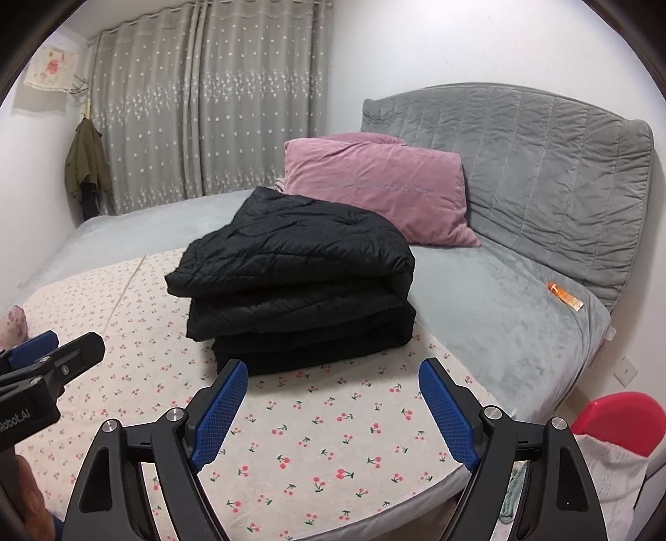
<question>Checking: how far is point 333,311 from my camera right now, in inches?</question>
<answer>11.0</answer>
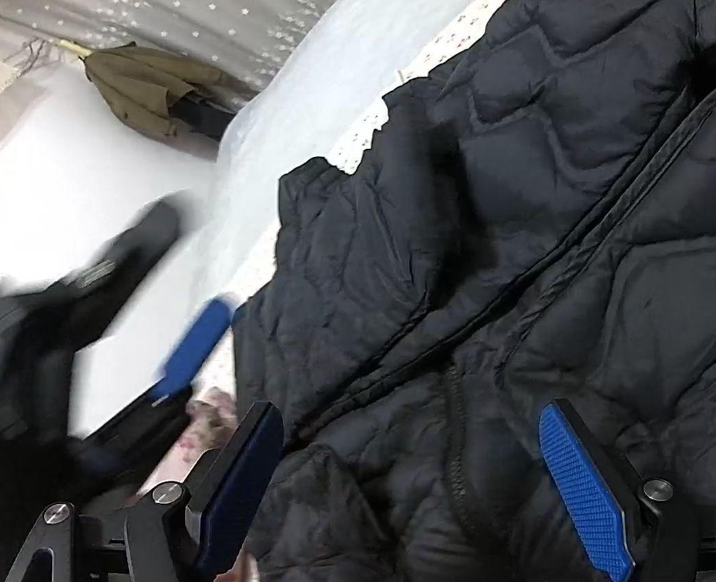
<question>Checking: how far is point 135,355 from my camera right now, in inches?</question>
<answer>60.1</answer>
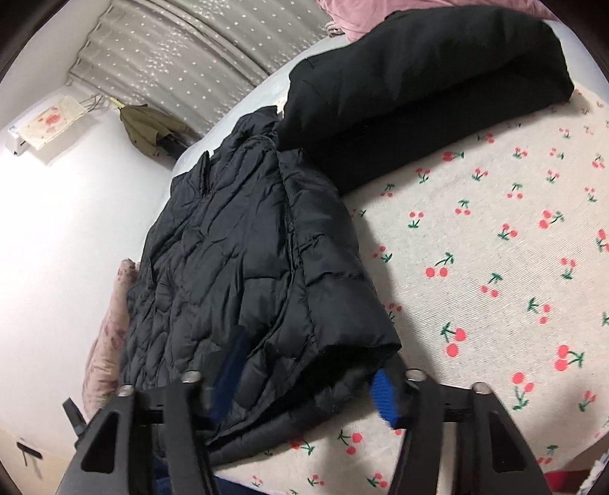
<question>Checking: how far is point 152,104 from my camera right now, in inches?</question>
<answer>70.9</answer>
